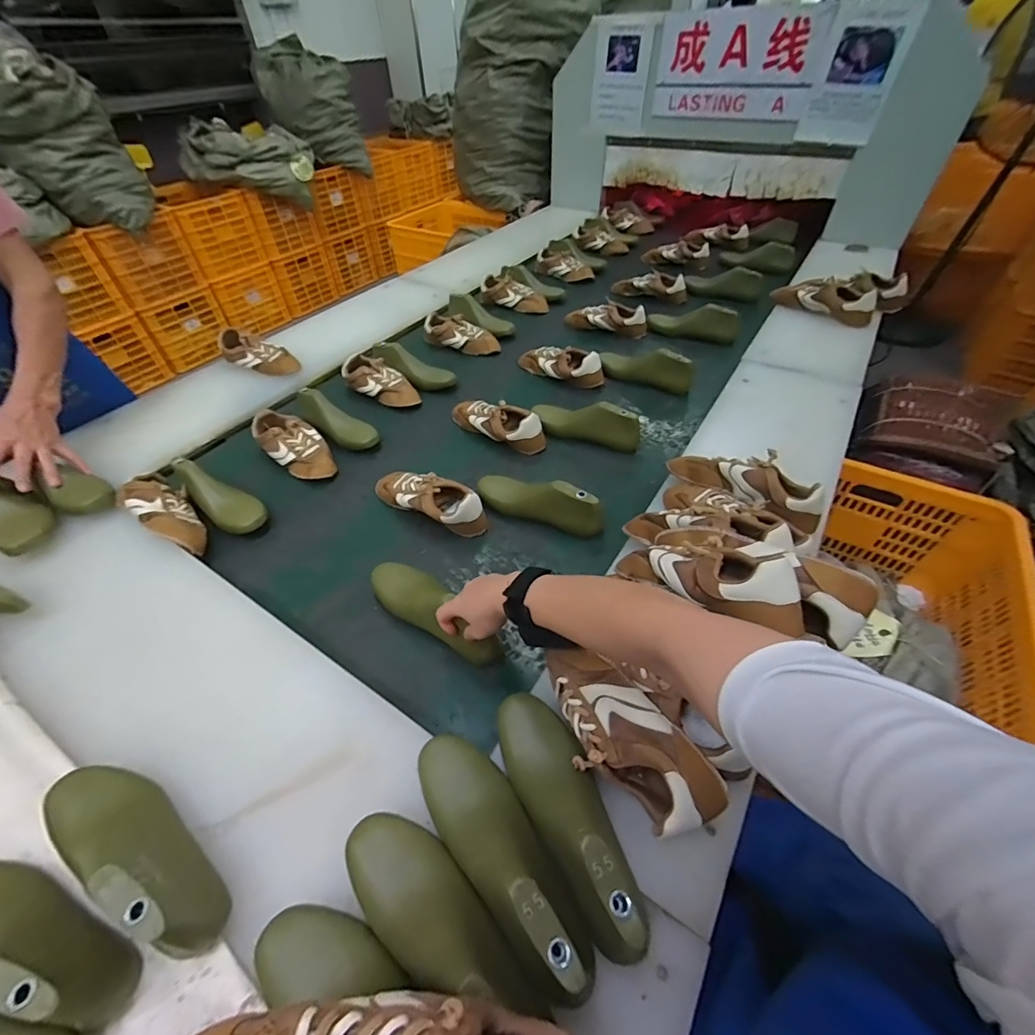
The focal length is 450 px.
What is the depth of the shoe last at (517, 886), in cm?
40.1
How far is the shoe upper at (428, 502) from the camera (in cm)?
77.4
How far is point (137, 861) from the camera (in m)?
0.37
